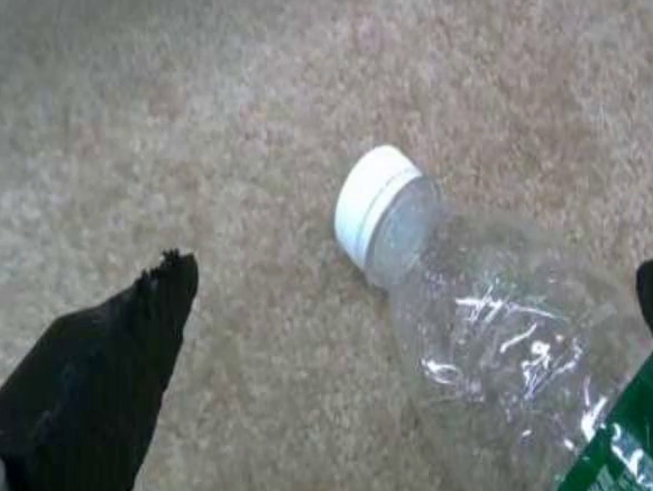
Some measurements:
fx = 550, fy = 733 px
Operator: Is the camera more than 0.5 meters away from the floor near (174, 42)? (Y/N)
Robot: N.
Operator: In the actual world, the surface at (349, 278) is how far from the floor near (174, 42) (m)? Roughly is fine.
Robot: Around 0.11 meters, point to point.
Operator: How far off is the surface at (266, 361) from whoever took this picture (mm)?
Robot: 185 millimeters, roughly.
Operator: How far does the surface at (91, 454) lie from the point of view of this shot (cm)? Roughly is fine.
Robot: About 8 centimeters from the camera.
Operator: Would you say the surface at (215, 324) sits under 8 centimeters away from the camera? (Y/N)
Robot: N.
